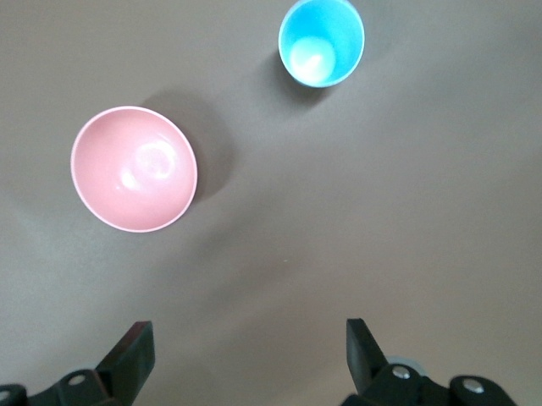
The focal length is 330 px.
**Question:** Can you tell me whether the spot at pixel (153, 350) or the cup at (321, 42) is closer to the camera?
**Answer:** the spot at pixel (153, 350)

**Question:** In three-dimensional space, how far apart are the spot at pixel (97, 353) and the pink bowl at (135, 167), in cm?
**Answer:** 27.7 cm

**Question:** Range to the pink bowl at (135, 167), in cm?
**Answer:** 38.9 cm

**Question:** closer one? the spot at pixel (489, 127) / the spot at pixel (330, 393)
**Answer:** the spot at pixel (489, 127)

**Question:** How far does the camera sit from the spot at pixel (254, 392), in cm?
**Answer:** 47.0 cm

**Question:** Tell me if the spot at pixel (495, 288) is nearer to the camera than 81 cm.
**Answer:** yes

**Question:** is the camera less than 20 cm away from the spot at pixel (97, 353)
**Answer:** no

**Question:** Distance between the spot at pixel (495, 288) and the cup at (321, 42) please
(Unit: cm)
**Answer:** 38.0 cm

